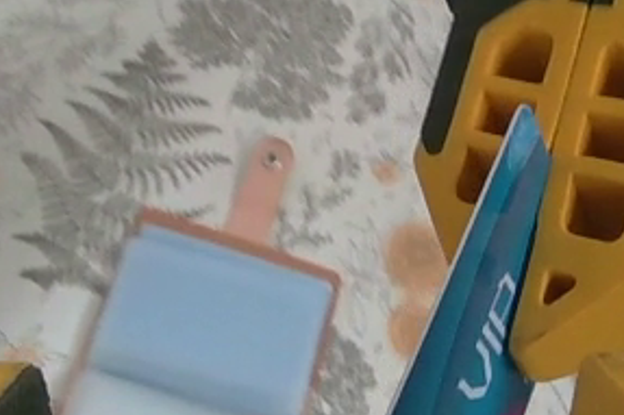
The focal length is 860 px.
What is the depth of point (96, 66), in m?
0.470
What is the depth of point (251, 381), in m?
0.372
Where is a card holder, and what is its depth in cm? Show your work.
Position in the image: (190, 327)
Opposite edges: (88, 343), (308, 395)
Apparent size = √((308 − 88)² + (395 − 343)²) = 226 px
Actual size ≈ 9.8 cm
Distance from the camera = focal length × actual size ÷ apparent size = 860 × 9.8 ÷ 226 = 37.3 cm
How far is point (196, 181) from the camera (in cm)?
44.1
